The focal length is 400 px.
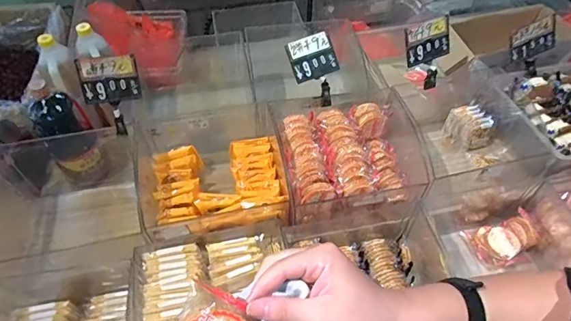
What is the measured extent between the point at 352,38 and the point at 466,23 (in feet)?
1.63

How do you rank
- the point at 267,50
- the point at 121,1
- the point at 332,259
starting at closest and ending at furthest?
the point at 332,259, the point at 267,50, the point at 121,1

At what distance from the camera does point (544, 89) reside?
1.01m

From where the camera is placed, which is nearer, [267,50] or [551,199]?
[551,199]

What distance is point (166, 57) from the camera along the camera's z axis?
3.977 ft

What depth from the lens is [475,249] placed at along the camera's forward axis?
3.223 feet

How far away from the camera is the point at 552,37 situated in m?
0.99

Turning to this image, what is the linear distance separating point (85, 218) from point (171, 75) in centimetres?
48.3

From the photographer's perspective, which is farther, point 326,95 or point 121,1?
point 121,1

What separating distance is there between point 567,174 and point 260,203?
2.496ft

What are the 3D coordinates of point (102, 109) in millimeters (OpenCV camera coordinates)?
(-501, -139, 1084)

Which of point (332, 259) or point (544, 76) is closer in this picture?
point (332, 259)

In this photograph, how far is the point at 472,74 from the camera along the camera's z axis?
106.0 centimetres

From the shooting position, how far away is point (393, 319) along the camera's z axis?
0.35m

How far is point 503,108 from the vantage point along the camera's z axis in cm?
107.4

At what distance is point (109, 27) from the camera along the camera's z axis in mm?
1197

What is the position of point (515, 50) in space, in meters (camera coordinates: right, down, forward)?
(0.584, -0.280, 1.007)

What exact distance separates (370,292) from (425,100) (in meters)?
0.91

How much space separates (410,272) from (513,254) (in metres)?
0.26

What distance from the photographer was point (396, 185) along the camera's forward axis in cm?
90.8

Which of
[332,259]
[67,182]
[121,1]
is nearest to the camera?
[332,259]

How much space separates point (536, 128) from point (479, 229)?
0.28m

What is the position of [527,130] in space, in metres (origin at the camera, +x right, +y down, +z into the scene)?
(0.600, -0.075, 0.982)
